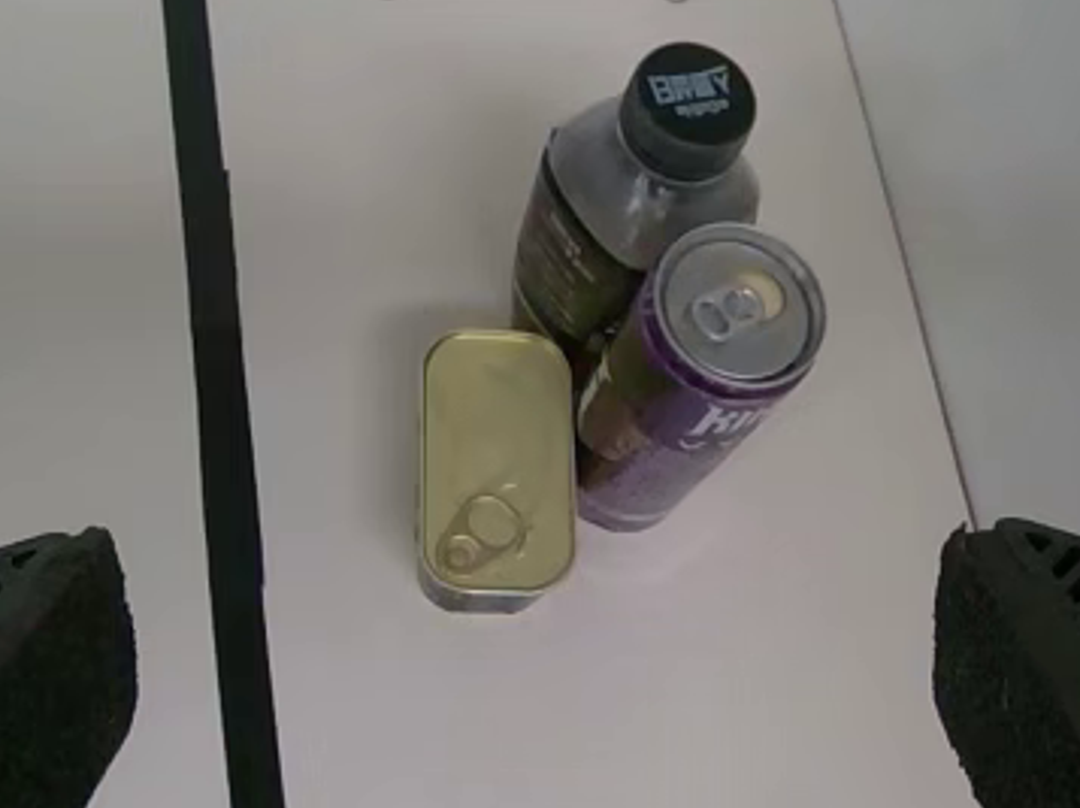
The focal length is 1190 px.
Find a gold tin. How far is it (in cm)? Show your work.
Pixel: (500, 440)
Opposite edges: (422, 472), (573, 472)
Size in pixels = 573 − 422 = 151 px
Real size ≈ 5.5 cm
Depth = focal length × real size / size in pixels = 1190 × 5.5 / 151 = 43.3 cm
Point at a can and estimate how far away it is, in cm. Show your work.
Pixel: (721, 334)
Opposite edges: (624, 324), (745, 438)
Size in pixels = √((745 − 624)² + (438 − 324)²) = 166 px
Real size ≈ 5.2 cm
Depth = focal length × real size / size in pixels = 1190 × 5.2 / 166 = 37.3 cm
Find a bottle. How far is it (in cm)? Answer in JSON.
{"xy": [648, 167], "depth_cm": 36.9}
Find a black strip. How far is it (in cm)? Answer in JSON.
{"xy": [231, 506], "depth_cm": 45.1}
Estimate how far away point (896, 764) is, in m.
0.483
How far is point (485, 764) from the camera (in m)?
0.444
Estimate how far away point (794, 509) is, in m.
0.508
